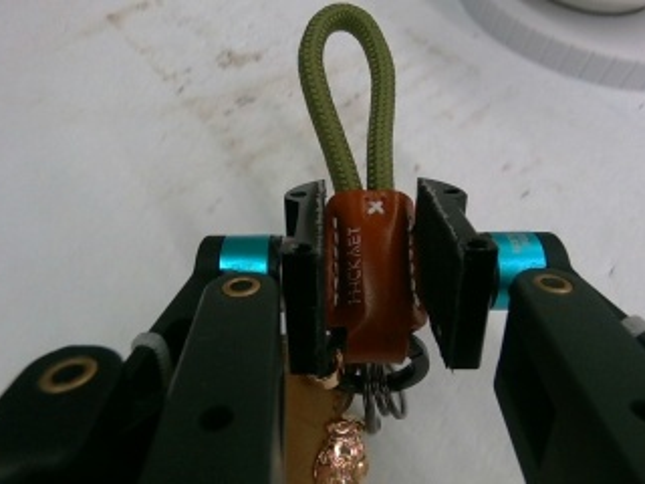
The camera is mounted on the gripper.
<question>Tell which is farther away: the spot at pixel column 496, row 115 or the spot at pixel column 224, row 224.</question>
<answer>The spot at pixel column 496, row 115.</answer>
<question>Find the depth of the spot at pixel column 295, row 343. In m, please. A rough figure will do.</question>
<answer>0.09 m.</answer>
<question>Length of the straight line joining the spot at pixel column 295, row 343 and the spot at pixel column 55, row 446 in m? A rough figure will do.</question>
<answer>0.05 m.</answer>
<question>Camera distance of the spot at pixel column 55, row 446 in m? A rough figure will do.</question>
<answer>0.05 m.</answer>
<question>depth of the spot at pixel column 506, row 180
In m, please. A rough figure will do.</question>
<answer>0.17 m.</answer>
